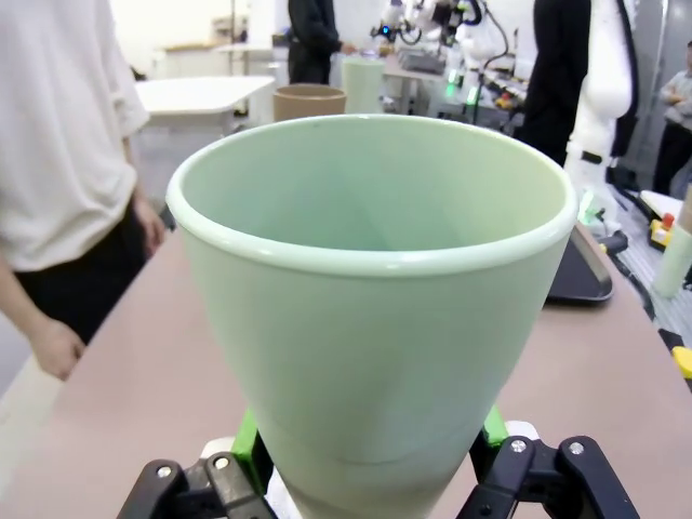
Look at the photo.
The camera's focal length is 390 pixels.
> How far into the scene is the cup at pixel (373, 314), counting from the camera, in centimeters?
approximately 5.2 centimeters
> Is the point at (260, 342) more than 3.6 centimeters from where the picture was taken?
yes
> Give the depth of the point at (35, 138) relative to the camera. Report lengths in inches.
approximately 15.8 inches
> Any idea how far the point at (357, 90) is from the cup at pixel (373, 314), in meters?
approximately 0.765 meters
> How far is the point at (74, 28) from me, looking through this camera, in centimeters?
approximately 42.0 centimeters
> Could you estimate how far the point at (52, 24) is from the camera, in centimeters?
approximately 37.4 centimeters
